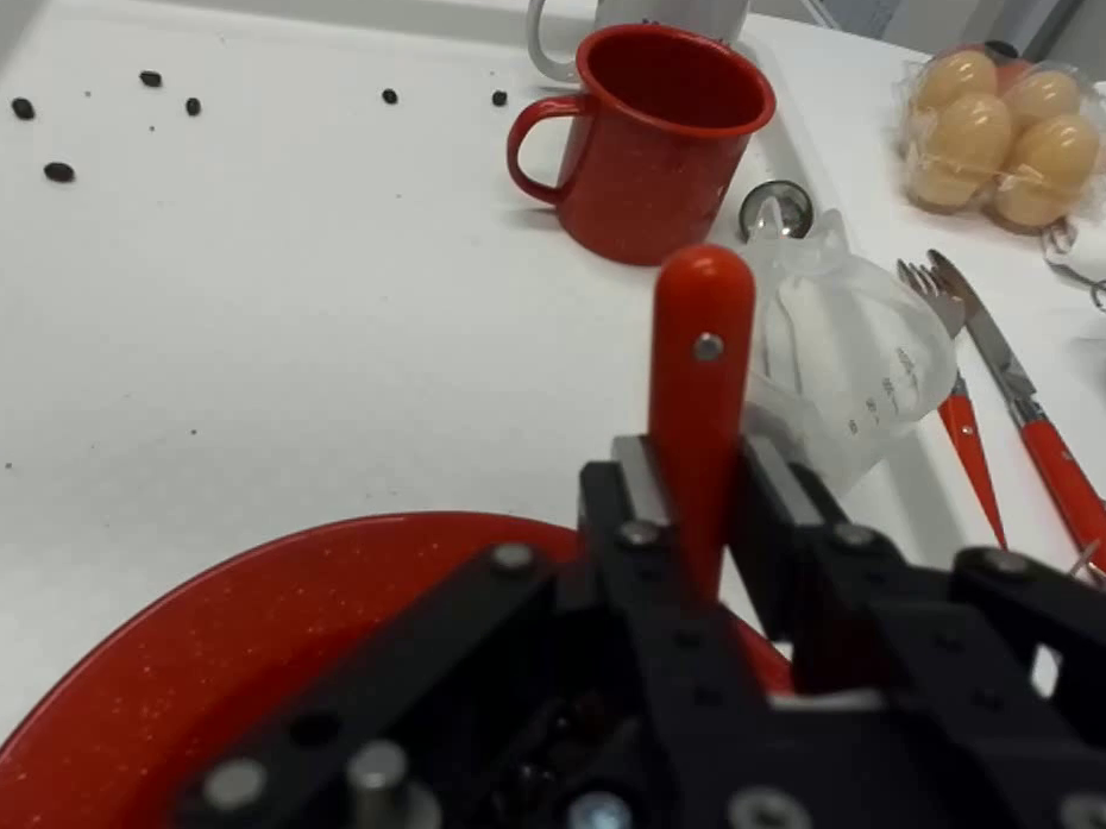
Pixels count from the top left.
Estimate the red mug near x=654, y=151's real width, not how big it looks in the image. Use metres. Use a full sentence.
The true width of the red mug near x=654, y=151 is 0.082 metres.

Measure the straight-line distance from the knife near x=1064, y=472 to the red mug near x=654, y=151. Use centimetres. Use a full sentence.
The segment joining the knife near x=1064, y=472 and the red mug near x=654, y=151 has a length of 21.8 centimetres.

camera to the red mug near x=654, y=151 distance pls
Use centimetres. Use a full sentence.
The range from the camera to the red mug near x=654, y=151 is 36.7 centimetres.

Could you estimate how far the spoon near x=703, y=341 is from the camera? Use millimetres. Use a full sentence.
Along the camera's viewing axis, the spoon near x=703, y=341 is 151 millimetres out.

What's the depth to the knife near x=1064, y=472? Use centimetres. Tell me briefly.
The depth of the knife near x=1064, y=472 is 36.5 centimetres.

